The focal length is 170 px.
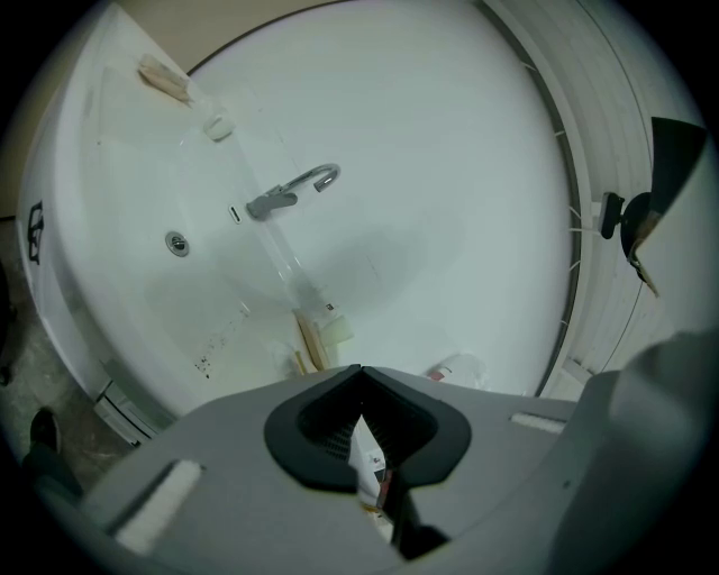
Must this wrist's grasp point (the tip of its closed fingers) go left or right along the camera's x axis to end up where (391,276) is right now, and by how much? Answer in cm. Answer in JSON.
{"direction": "right", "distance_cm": 10.5}

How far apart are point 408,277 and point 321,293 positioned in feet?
1.03

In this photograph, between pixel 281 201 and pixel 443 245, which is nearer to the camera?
pixel 281 201

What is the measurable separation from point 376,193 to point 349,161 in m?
0.13

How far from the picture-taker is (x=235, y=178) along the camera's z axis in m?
0.37

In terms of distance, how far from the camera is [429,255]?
0.59 meters

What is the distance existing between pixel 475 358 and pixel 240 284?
3.221ft

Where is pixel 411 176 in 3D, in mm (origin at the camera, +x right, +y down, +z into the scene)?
(175, -365, 498)

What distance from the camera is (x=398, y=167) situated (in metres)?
0.48

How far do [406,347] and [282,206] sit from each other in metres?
0.69

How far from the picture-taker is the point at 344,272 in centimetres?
55.6

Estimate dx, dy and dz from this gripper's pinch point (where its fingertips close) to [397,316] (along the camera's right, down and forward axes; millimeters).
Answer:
(138, 66, 535)

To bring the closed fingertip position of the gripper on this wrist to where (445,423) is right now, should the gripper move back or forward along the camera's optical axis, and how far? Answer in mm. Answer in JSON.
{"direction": "back", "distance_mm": 63}

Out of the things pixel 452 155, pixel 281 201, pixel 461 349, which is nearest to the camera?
pixel 281 201

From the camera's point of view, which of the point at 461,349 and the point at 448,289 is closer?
the point at 448,289

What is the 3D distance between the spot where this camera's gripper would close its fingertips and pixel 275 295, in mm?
386

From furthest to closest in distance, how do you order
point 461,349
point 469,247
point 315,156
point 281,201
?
point 461,349
point 469,247
point 315,156
point 281,201

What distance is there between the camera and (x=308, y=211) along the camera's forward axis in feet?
1.57

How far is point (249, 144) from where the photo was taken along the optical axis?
1.241ft

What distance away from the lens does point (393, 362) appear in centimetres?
71.8

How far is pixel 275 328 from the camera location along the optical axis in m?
0.35

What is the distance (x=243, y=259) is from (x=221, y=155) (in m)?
0.34

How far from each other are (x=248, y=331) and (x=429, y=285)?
60.6 centimetres

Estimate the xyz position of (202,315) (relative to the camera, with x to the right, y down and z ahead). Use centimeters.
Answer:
(-30.6, 5.8, 25.9)

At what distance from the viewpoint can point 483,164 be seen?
0.52 meters

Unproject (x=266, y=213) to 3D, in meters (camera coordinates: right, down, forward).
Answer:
(-0.274, -0.213, 0.444)

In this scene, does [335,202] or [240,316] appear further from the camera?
[335,202]
